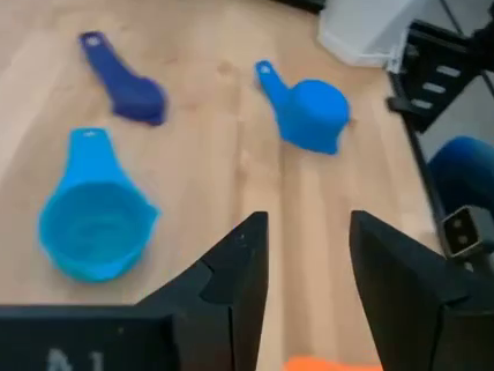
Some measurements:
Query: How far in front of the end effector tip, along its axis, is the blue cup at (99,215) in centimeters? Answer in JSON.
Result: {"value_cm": 16.2}
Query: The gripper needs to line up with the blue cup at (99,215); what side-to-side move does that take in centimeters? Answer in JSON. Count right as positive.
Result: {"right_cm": -14.5}
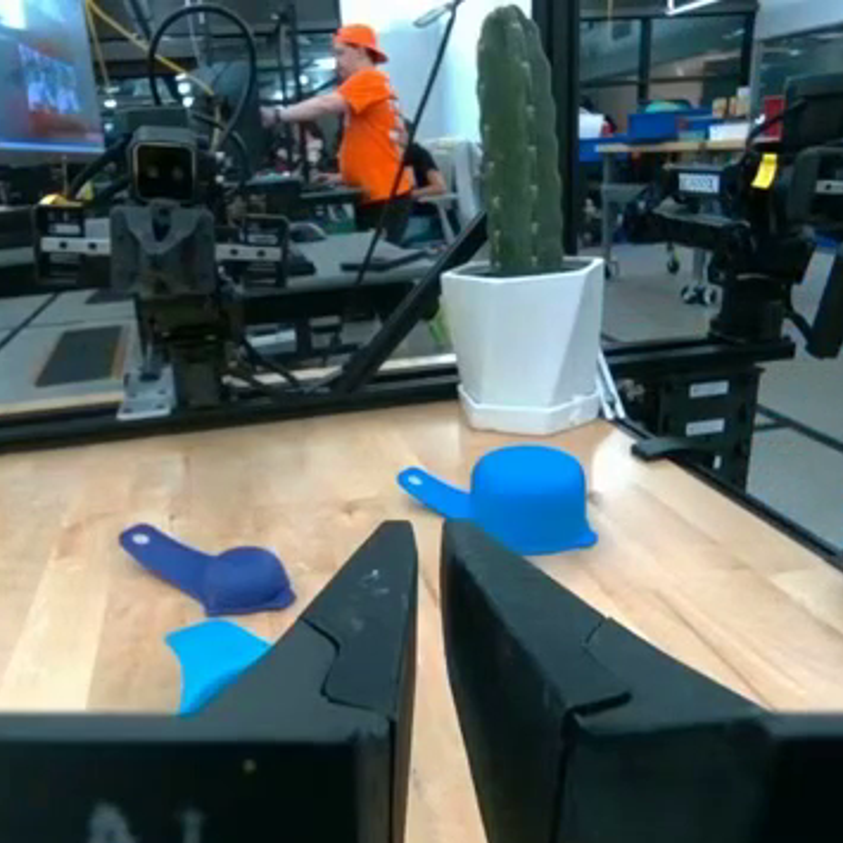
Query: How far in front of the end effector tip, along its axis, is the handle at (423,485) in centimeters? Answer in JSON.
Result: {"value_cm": 41.5}
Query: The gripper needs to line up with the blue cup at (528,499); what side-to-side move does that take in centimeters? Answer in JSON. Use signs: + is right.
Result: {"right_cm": 9.3}
